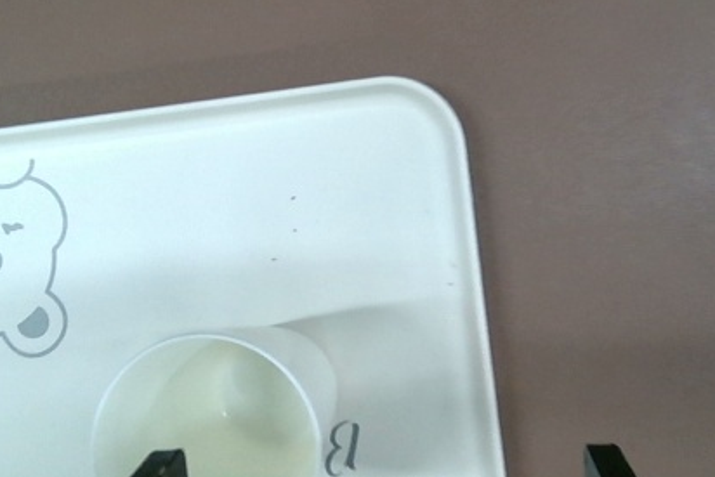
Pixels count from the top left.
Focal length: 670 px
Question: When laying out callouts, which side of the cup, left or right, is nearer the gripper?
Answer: right

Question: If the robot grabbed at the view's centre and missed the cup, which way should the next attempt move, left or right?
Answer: left

